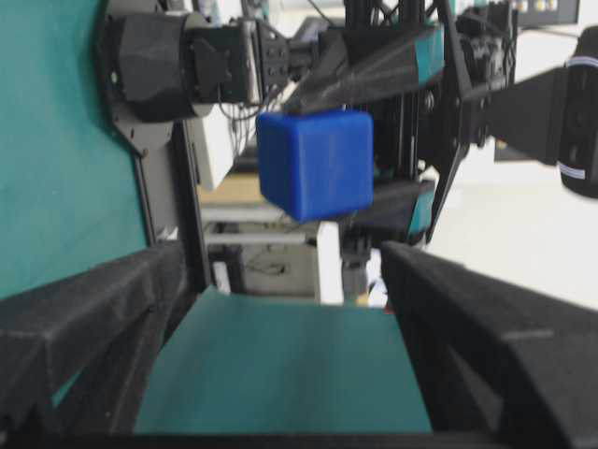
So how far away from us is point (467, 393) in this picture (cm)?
12.1 centimeters.
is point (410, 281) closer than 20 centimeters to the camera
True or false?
True.
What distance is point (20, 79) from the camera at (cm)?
51.6 centimeters.
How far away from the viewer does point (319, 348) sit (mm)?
772 millimeters.
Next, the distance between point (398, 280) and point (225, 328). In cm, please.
69.4 centimeters.
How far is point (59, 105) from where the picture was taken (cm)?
56.8 centimeters.
